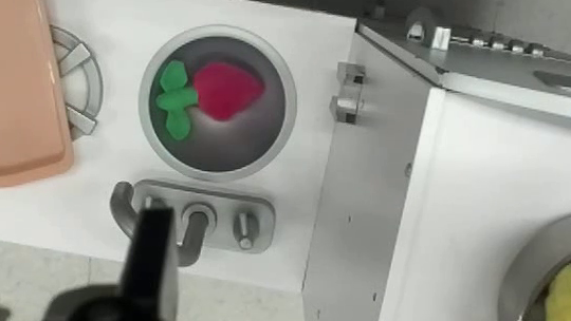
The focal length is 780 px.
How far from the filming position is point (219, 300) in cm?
132.6

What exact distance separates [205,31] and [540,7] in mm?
650

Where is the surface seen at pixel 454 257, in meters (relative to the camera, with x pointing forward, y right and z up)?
(0.438, 0.094, -0.054)

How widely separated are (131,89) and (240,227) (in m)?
0.184

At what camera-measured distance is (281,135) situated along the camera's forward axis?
809mm

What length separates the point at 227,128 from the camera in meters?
0.829

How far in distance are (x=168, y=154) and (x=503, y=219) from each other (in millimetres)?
452

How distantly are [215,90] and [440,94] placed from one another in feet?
1.424

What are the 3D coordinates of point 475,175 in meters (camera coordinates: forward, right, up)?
(0.428, 0.103, -0.008)

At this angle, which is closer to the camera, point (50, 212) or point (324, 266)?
point (324, 266)

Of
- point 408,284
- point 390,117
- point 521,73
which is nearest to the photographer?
point 408,284

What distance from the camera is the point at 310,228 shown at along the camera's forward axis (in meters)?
0.834

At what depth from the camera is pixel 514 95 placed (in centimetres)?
40.4

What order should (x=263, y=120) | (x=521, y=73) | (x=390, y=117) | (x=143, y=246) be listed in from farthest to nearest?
(x=263, y=120), (x=390, y=117), (x=521, y=73), (x=143, y=246)

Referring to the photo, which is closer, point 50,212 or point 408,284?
point 408,284

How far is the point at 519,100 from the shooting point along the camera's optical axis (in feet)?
1.323

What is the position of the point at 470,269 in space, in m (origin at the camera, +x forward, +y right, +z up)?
(0.439, 0.103, -0.061)

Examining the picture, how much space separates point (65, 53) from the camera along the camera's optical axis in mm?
785

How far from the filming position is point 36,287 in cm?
135.3

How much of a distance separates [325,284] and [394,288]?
245 mm

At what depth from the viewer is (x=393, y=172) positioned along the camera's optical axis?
476 mm

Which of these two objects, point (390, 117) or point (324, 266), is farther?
point (324, 266)

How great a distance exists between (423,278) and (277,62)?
0.398 meters
